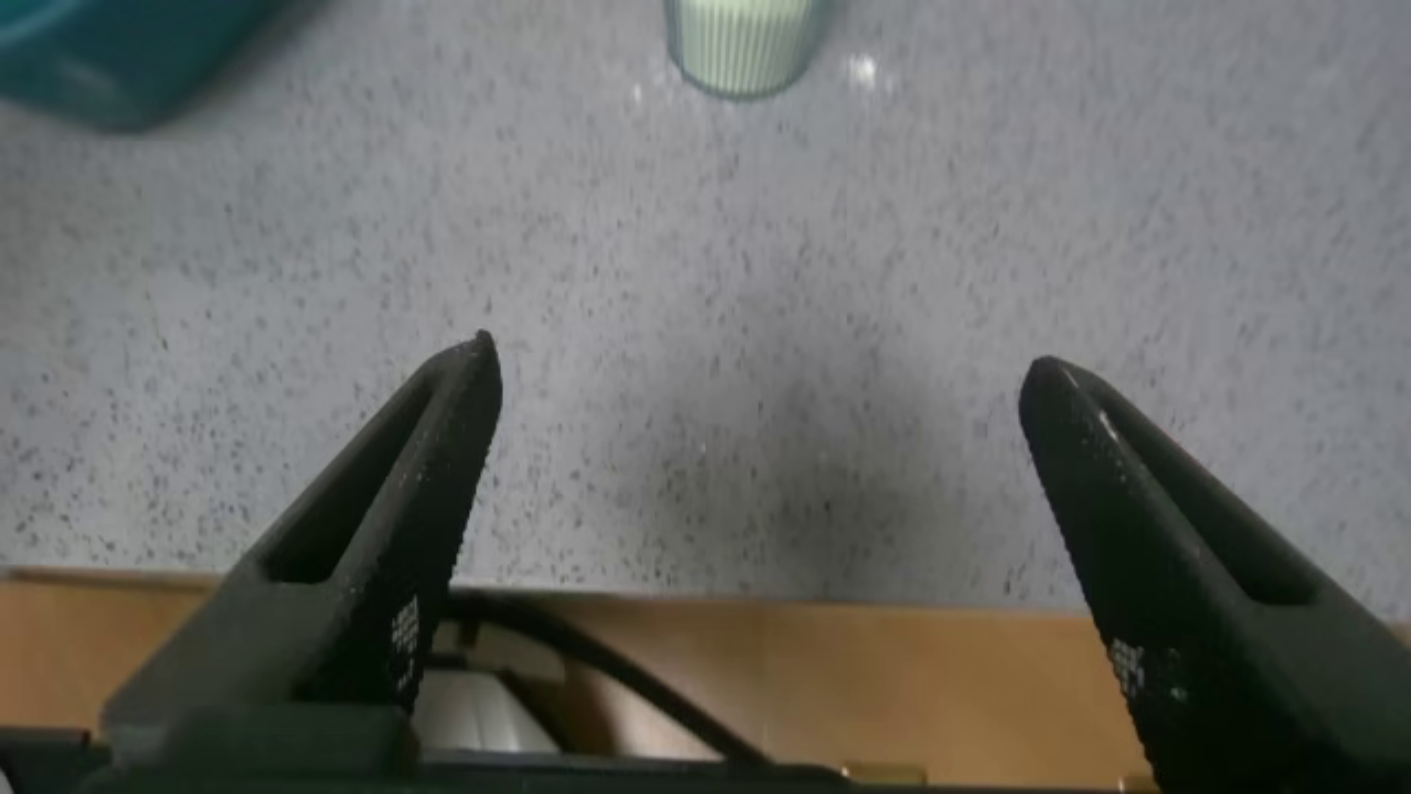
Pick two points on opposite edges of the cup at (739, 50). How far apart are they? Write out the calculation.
True span ≈ 6.7 cm
Opposite edges: (669, 50), (814, 50)
Apparent span = 814 − 669 = 145 px
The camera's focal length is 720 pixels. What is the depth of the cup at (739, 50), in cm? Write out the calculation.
Depth = focal length × true span ÷ apparent span = 720 × 6.7 ÷ 145 = 33.3 cm
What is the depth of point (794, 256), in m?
0.32
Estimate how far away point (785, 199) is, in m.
0.32
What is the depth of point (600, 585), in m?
0.27
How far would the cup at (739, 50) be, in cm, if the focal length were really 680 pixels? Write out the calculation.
Depth = focal length × true span ÷ apparent span = 680 × 6.7 ÷ 145 = 31.4 cm
